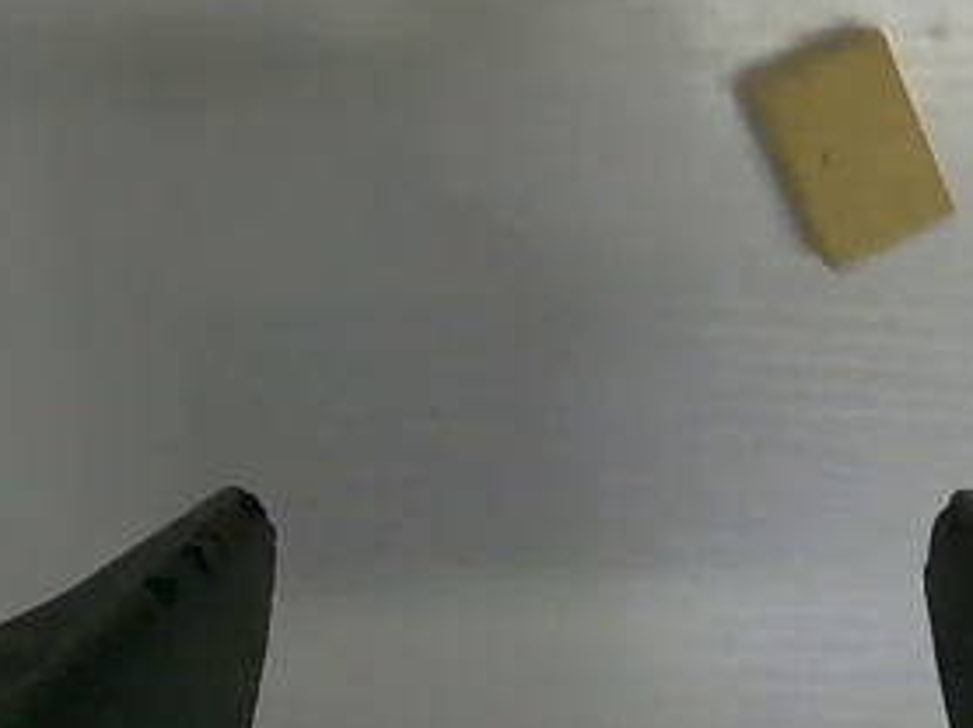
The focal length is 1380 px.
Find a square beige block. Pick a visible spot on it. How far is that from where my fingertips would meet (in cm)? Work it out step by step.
Where the fingertips would meet: pixel (597, 520), depth ~ 14.9 cm
Square beige block: pixel (827, 103), depth ~ 21.3 cm
Ahead = object depth - fingertip depth = 21.3 - 14.9 = 6.4 cm
Right of the fingertips ~ 3.5 cm
Down from the fingertips ~ -5.4 cm
Distance = sqrt(ahead**2 + right**2 + down**2) = sqrt(6.4**2 + 3.5**2 + (-5.4)**2) = 9.1 cm
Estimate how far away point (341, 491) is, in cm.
23.2
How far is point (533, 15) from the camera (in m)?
0.214
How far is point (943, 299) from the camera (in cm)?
23.3
